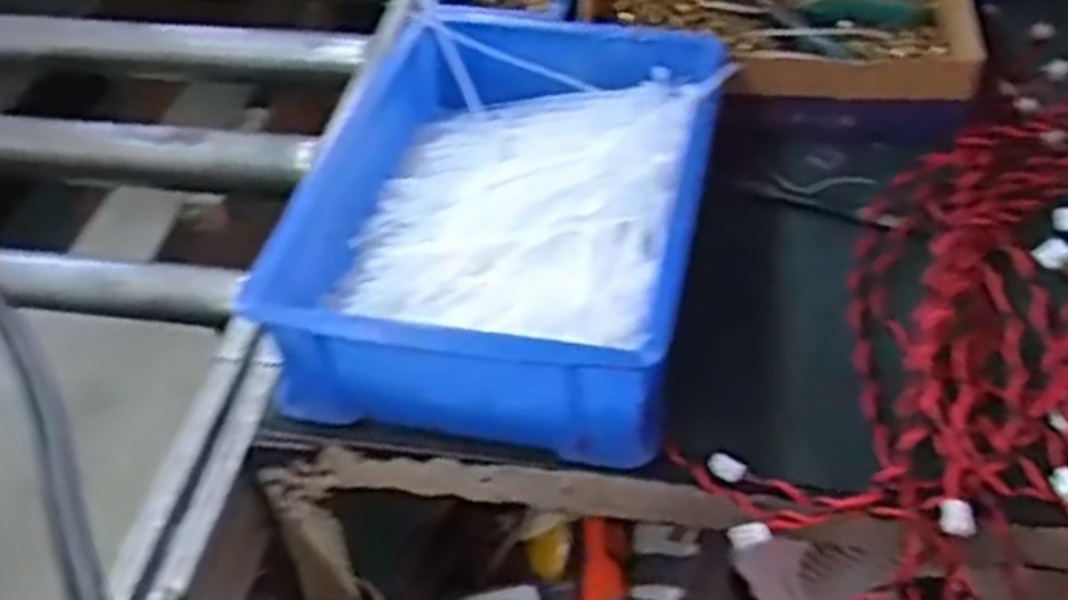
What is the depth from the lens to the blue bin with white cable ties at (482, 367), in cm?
61.5
